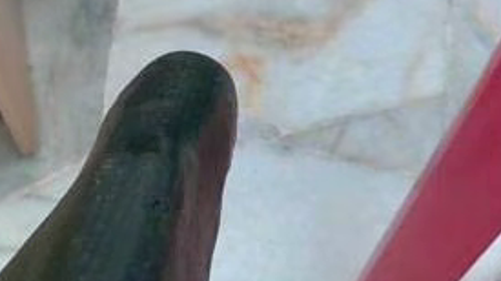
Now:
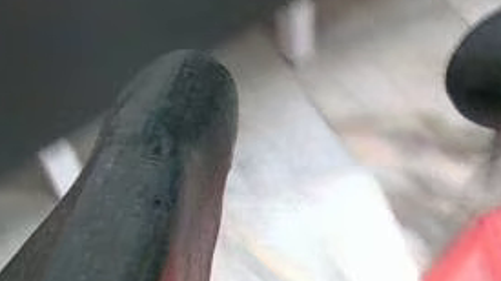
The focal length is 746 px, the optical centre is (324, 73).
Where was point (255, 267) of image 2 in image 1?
[478, 29]
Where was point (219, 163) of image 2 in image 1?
on the gripper
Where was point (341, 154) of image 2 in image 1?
out of view
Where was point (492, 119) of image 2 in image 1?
on the gripper
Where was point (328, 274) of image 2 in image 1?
out of view
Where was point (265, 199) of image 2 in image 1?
out of view
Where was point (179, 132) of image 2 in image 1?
on the gripper
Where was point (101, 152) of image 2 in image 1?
on the gripper
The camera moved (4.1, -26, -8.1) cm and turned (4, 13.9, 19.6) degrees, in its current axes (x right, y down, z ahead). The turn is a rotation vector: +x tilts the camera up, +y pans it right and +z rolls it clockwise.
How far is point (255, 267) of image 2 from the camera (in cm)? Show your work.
Match in image 1: (478, 29)
Lens distortion: small
Without the rotation = (478, 29) rotated by (-4, -13.9, -19.6) degrees = (284, 63)
Disparity in y = 63 - 267 = -204 px
Pixels from centre = 63 - 73 = -10 px
Depth = (focal length * move down - pixels from centre * move ahead) / disparity = (746 * (-26) - (-10) * (-8.1)) / (-204) = (-19396 - 81) / (-204) = -19477 / (-204) = 95.5 cm
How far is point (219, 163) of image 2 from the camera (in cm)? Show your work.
Match in image 1: it moves with the camera, so can't triangulate
Estimated depth: about 9.7 cm
